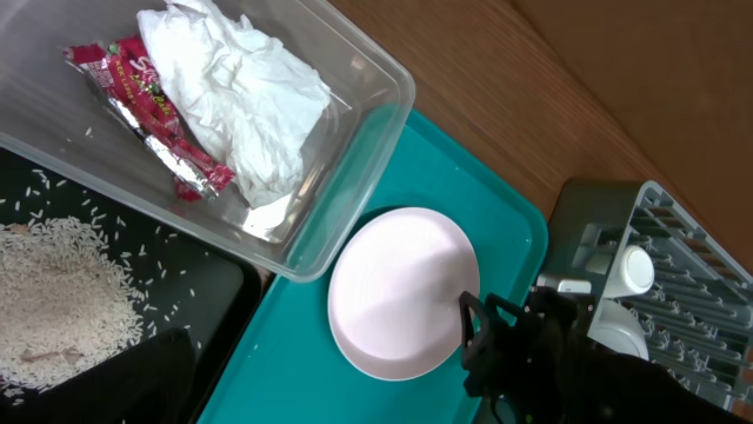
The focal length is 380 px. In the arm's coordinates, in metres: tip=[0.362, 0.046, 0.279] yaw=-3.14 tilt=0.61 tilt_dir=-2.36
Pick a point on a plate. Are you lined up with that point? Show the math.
Plate: at (406, 269)
Spot straight below the gripper: (246, 245)
Offset right in the image ≈ 0.178 m
Offset up in the image ≈ -0.041 m
Image right, in the arm's axes = (cos(yaw), sin(yaw)) = (cos(-3.14), sin(-3.14)) = (-1.000, -0.002)
Image up, in the arm's axes = (-sin(yaw), cos(yaw)) = (0.002, -1.000)
Move = offset right × image right + offset up × image up = 0.178 × (-1.000, -0.002) + (-0.041) × (0.002, -1.000) = (-0.178, 0.041) m
Goal = tip + move = (0.362, 0.046) + (-0.178, 0.041) = (0.184, 0.087) m
Length of the move = √((-0.178)² + 0.041²) = 0.183 m
Lined up (within 0.02 m)? 0.183 ≥ 0.02, so no
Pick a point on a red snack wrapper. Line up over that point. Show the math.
Red snack wrapper: at (119, 64)
Spot straight below the gripper: (246, 245)
Offset right in the image ≈ -0.084 m
Offset up in the image ≈ 0.131 m
Image right, in the arm's axes = (cos(yaw), sin(yaw)) = (cos(-3.14), sin(-3.14)) = (-1.000, -0.002)
Image up, in the arm's axes = (-sin(yaw), cos(yaw)) = (0.002, -1.000)
Move = offset right × image right + offset up × image up = -0.084 × (-1.000, -0.002) + 0.131 × (0.002, -1.000) = (0.084, -0.131) m
Goal = tip + move = (0.362, 0.046) + (0.084, -0.131) = (0.446, -0.085) m
Length of the move = √(0.084² + (-0.131)²) = 0.156 m
Lined up before the move (within 0.02 m)? 0.156 ≥ 0.02, so no
